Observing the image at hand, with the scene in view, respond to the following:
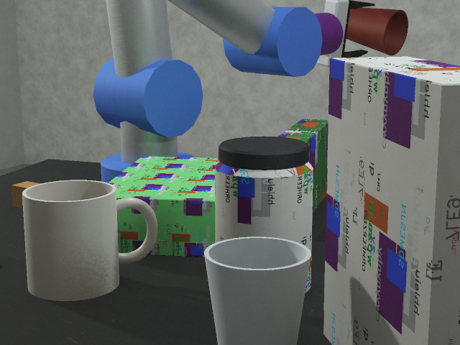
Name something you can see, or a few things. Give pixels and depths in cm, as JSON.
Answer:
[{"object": "mug", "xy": [77, 238], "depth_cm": 68.3}]

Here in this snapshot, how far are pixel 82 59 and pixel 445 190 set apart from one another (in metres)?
3.665

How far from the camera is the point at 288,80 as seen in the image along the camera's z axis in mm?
3436

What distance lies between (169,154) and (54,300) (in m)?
0.417

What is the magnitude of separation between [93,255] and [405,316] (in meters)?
0.312

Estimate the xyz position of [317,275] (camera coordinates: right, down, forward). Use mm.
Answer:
(81, 96, 753)

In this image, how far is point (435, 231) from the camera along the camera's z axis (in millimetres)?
429

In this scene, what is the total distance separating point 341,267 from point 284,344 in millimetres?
70

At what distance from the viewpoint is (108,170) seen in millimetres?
1068

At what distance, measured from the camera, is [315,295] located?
27.76 inches

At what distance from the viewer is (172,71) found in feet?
3.416

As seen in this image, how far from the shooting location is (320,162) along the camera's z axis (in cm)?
99.6

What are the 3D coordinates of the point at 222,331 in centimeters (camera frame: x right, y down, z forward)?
(-0.5, 10.9, 55.2)

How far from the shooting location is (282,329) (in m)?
0.543

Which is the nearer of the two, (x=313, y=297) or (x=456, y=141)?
(x=456, y=141)

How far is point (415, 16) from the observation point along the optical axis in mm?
3123

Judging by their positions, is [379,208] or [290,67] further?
[290,67]

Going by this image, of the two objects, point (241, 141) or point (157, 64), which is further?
point (157, 64)
